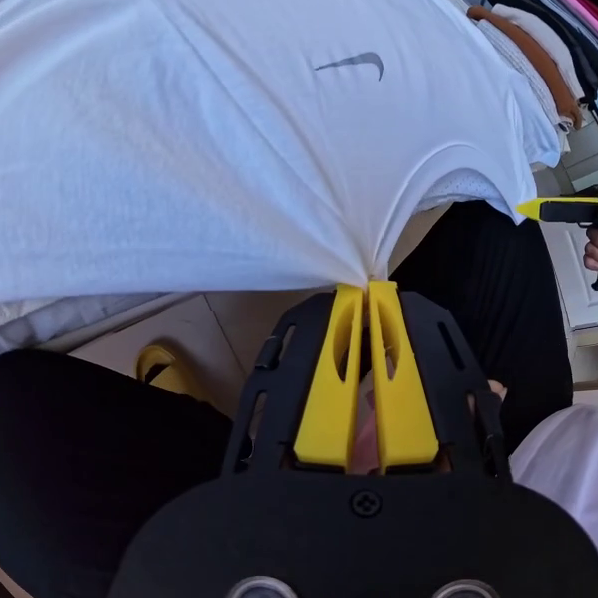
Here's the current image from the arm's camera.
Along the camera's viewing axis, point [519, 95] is 27.0 cm out.
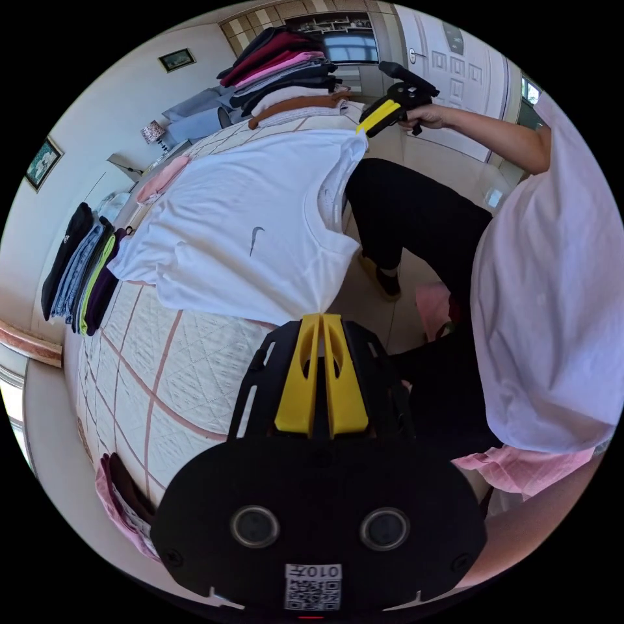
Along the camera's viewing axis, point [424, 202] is 28.0 cm out.
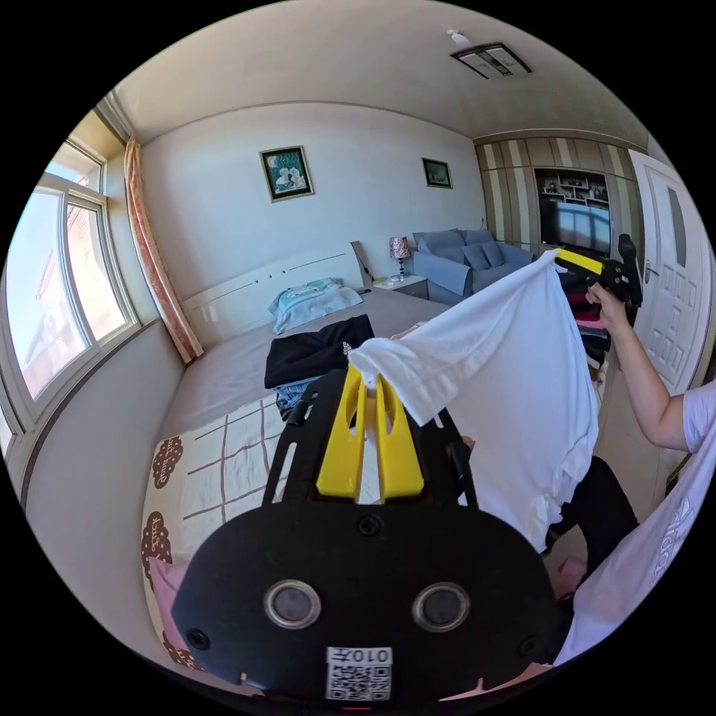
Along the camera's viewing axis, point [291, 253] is 185.2 cm out.
